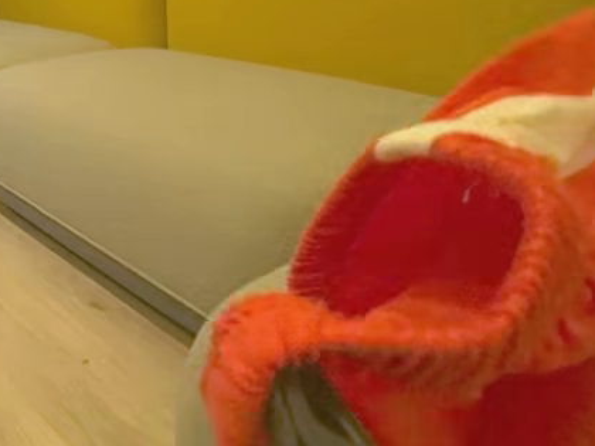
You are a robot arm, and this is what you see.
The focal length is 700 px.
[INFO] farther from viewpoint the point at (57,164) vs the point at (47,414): the point at (57,164)
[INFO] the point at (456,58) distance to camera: 1.33 meters
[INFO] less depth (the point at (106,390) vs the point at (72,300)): the point at (106,390)
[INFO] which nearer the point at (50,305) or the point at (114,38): the point at (50,305)
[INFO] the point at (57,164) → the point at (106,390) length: 0.52 meters
